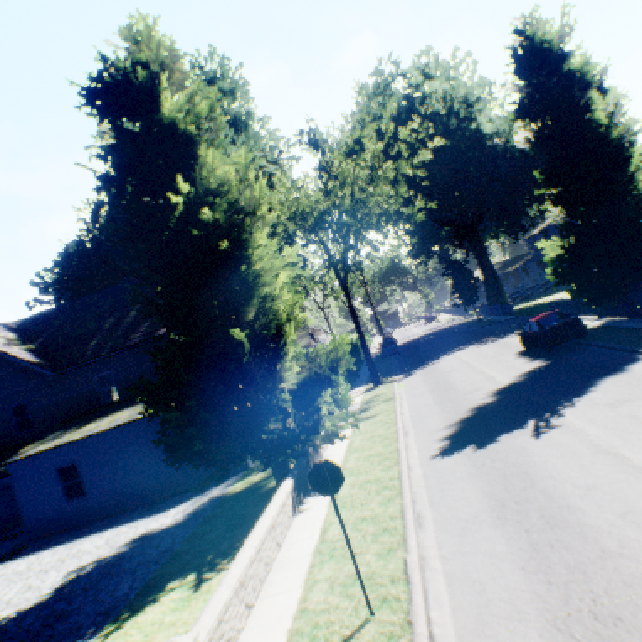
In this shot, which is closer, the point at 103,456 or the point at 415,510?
the point at 415,510

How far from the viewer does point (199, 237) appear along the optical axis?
615 inches

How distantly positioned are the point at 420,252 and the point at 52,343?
51.4 metres

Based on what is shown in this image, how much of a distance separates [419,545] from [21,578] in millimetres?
14248

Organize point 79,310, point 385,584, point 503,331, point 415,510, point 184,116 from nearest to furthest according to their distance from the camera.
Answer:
point 385,584, point 415,510, point 184,116, point 79,310, point 503,331

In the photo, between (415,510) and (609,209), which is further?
(609,209)

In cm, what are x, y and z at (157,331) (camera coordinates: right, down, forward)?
(-847, 52, 2803)

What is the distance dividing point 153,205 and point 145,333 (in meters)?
11.2

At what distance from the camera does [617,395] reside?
14681 millimetres

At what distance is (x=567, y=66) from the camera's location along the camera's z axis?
25.5m

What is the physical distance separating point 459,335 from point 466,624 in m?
46.0

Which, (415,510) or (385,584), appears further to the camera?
(415,510)

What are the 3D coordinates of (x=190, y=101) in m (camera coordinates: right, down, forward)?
(-4.21, -7.12, 17.28)

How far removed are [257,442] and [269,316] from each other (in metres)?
4.08

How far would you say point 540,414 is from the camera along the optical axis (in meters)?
15.5

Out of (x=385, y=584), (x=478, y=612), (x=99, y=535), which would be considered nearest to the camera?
(x=478, y=612)

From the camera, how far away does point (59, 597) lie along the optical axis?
14276mm

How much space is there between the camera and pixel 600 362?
19505 mm

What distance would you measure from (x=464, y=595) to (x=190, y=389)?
38.0 ft

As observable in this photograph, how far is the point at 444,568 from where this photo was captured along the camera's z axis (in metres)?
8.77

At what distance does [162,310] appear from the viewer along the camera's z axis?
55.6 feet

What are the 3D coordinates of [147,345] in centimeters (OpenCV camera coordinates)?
(-901, 121, 2813)

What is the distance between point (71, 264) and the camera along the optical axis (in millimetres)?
44496
